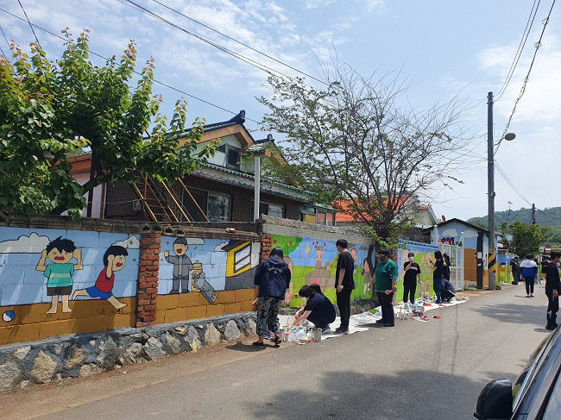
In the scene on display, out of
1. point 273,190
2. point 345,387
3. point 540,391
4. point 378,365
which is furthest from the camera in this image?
point 273,190

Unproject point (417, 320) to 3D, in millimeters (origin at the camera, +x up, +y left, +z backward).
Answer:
(-2714, -3361, -10023)

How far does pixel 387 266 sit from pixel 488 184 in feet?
45.8

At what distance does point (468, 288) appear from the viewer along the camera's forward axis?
68.5 feet

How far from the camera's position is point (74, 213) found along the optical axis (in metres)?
5.18

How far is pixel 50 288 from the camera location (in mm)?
5031

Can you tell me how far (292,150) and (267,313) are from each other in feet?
21.2

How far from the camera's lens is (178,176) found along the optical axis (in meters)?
6.30

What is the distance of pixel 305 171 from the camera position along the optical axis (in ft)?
40.7

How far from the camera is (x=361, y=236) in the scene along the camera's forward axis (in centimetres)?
1180

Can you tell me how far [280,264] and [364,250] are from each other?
5.44m

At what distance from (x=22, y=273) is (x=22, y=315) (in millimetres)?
480

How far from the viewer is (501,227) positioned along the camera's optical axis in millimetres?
44281

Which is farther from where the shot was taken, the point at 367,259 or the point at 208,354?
the point at 367,259

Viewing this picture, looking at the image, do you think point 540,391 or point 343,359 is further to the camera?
point 343,359

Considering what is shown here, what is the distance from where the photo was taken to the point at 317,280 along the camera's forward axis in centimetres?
989

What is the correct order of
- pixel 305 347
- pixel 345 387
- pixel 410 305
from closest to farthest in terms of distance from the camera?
pixel 345 387
pixel 305 347
pixel 410 305

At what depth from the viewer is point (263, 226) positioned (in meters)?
8.32

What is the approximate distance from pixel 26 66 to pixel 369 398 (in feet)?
19.3

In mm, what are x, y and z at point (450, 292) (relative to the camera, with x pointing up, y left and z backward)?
(-2781, -5722, -13695)

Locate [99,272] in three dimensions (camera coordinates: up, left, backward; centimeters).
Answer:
(-86, 247, -558)

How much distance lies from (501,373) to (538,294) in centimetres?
1561

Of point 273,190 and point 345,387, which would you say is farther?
point 273,190
